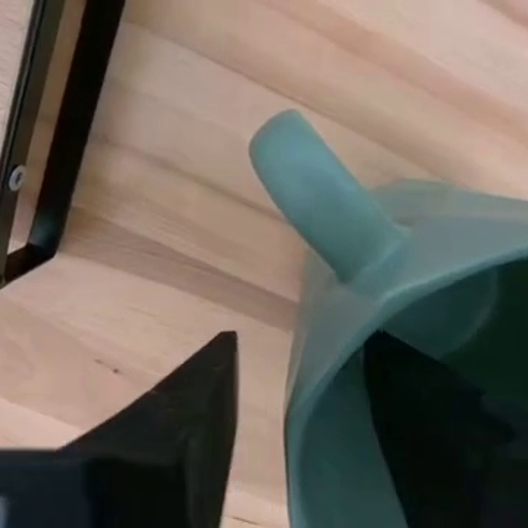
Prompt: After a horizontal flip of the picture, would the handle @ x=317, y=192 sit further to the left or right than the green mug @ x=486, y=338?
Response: right

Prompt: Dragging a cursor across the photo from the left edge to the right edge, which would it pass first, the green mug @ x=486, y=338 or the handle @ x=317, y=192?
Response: the handle

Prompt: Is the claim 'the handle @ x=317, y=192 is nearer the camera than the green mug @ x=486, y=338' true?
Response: yes

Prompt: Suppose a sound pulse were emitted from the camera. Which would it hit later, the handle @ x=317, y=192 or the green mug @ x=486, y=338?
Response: the green mug

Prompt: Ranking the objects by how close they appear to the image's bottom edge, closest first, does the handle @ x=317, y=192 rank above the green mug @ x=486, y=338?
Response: no

